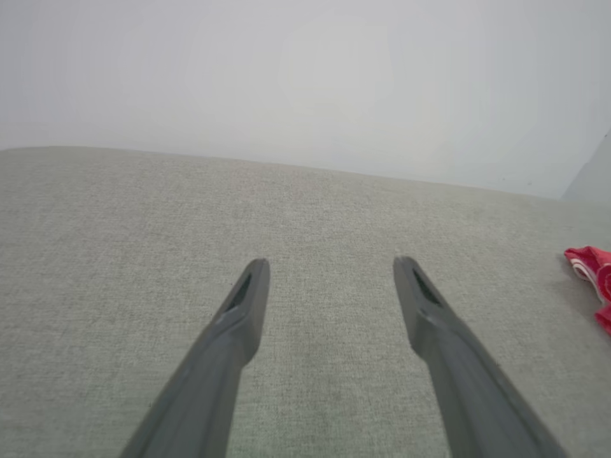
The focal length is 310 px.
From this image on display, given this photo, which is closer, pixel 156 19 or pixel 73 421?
pixel 73 421

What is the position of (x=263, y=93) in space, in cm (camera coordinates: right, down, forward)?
(-6.7, -21.7, 50.5)

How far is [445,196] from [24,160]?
46.6 centimetres

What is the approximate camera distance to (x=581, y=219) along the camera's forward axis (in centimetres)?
37.4

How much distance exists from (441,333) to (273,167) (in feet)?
1.105

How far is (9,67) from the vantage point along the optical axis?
45.4cm

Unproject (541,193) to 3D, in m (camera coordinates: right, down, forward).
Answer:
(0.550, -0.082, 0.681)

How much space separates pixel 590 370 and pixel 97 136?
665 millimetres

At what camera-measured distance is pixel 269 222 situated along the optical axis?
280 millimetres

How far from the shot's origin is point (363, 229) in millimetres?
285

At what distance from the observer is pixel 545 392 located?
17.7 centimetres

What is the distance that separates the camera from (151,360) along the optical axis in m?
0.175

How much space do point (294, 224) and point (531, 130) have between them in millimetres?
584

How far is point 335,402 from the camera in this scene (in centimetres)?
16.4

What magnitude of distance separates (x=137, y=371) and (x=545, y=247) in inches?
14.14

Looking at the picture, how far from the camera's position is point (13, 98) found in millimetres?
478

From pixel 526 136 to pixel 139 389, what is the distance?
0.732m

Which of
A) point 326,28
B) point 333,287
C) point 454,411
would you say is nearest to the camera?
point 454,411

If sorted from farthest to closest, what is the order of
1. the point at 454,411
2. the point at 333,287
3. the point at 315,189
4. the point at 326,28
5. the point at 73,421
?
the point at 326,28 > the point at 315,189 > the point at 333,287 > the point at 73,421 > the point at 454,411

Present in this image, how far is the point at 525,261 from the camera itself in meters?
0.274

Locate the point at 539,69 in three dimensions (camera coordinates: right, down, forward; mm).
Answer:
(419, -288, 513)

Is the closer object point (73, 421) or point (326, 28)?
point (73, 421)

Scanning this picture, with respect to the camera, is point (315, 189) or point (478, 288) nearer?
point (478, 288)
